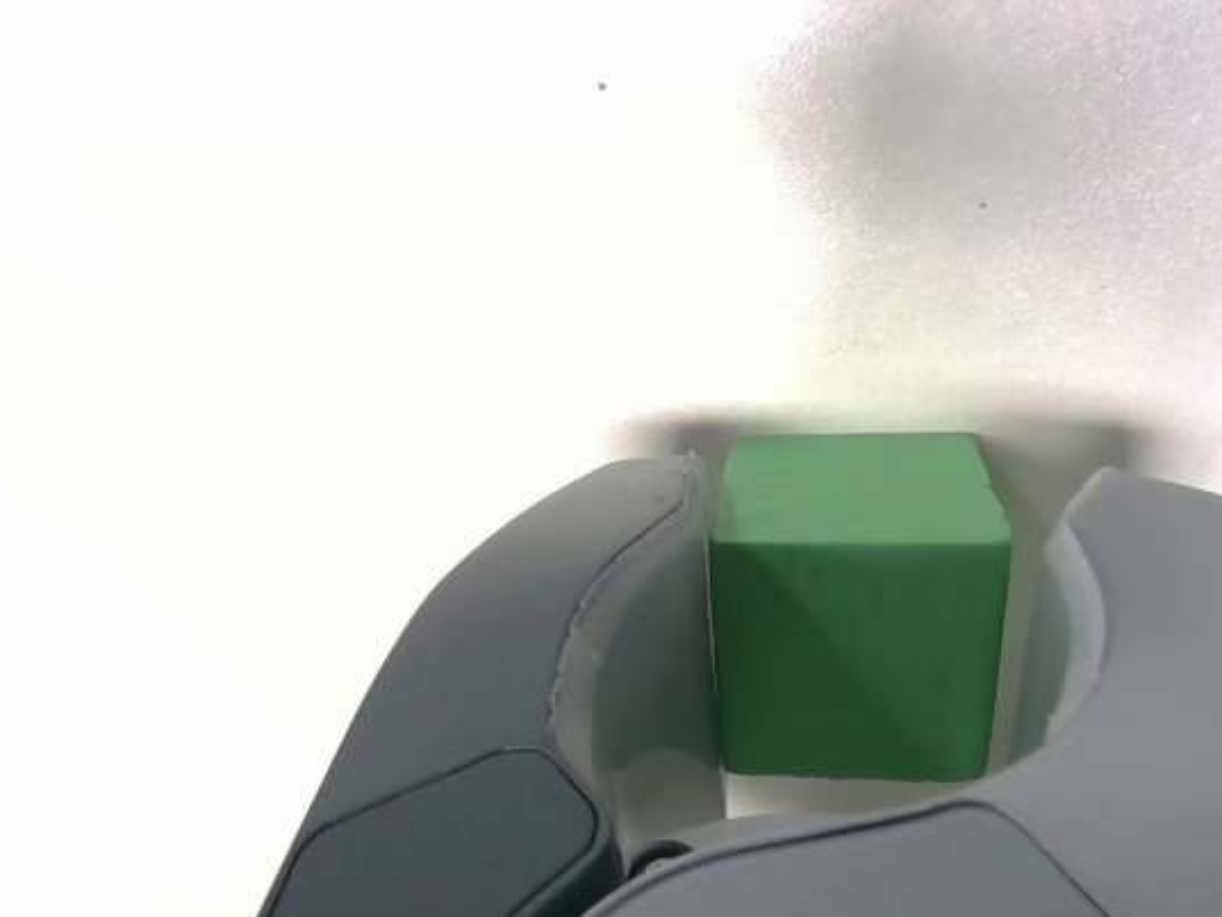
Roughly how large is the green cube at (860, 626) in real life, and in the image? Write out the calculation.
True span: about 5.3 cm
Edge pixels: (860, 435), (860, 777)
Span in pixels = 777 - 435 = 342 px
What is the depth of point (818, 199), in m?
0.132
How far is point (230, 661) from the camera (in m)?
0.190
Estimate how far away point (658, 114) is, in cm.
12.9
